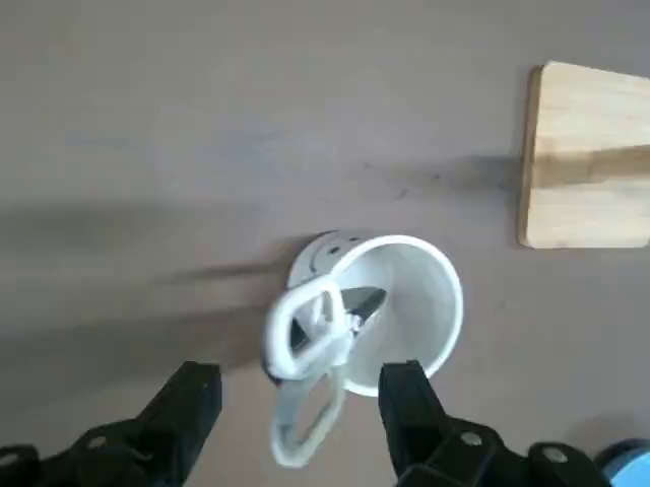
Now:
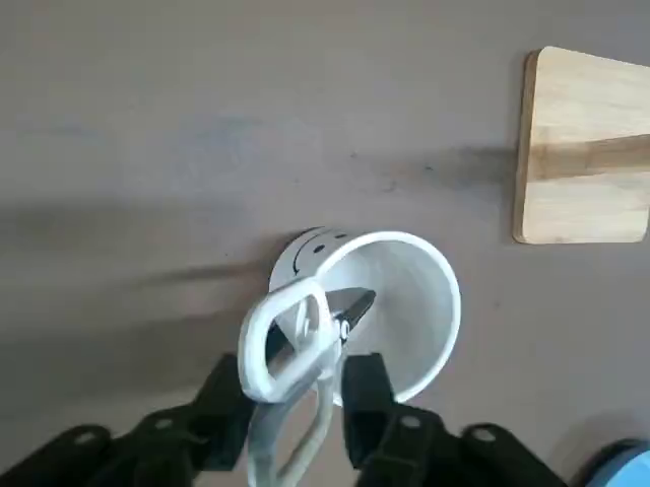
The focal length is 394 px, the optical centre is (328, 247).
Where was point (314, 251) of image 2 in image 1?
[330, 252]
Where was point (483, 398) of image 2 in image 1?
[488, 395]
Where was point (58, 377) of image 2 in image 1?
[95, 365]
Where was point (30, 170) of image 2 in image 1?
[76, 178]
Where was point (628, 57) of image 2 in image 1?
[631, 69]
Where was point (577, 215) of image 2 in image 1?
[580, 221]
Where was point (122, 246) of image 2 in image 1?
[154, 246]
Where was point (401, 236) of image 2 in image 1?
[410, 240]
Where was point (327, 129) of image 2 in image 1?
[342, 139]
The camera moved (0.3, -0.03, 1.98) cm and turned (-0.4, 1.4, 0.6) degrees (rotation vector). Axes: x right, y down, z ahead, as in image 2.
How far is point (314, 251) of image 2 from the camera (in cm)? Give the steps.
Match in image 1: (330, 252)
Lens distortion: small
Without the rotation = (330, 252) rotated by (0.4, -1.4, -0.6) degrees = (320, 249)
Disparity in x = 320 - 314 = 6 px, too small to triangulate
Depth by eye ≈ 20.8 cm
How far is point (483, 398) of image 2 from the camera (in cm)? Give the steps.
Match in image 1: (488, 395)
Lens distortion: small
Without the rotation = (488, 395) rotated by (0.4, -1.4, -0.6) degrees = (478, 389)
Disparity in y = 389 - 398 = -9 px, too small to triangulate
Depth by eye ≈ 34.5 cm
